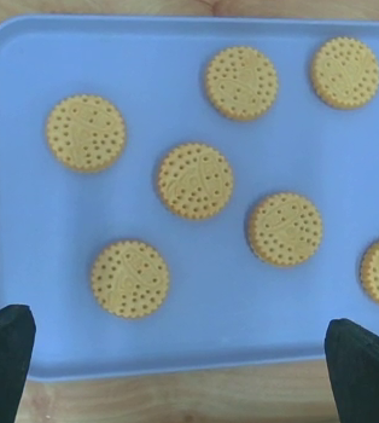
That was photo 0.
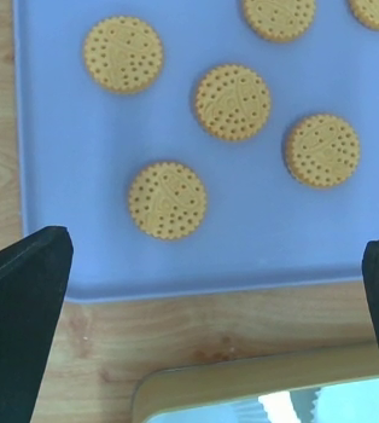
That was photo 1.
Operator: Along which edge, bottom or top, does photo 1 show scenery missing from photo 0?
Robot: bottom
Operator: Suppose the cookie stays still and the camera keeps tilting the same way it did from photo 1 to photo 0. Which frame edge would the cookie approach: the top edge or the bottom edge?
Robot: the bottom edge
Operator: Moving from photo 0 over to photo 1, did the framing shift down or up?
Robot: down
